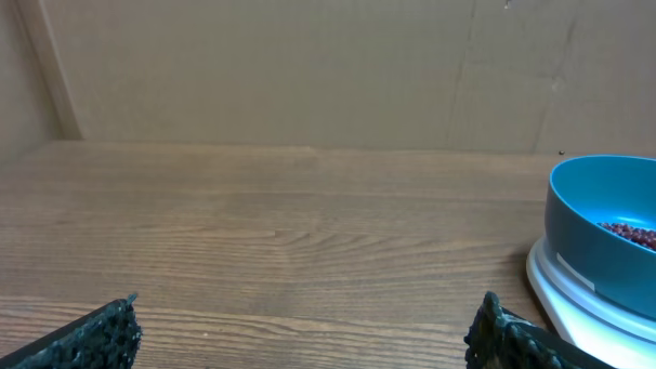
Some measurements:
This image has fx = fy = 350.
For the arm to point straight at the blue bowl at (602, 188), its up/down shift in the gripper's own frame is 2.7 in down.
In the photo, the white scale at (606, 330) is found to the right of the gripper.
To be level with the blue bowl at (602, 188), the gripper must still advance 9.2 in.
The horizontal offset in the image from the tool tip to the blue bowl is 11.1 in to the right.
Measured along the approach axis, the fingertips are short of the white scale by 4.6 in.
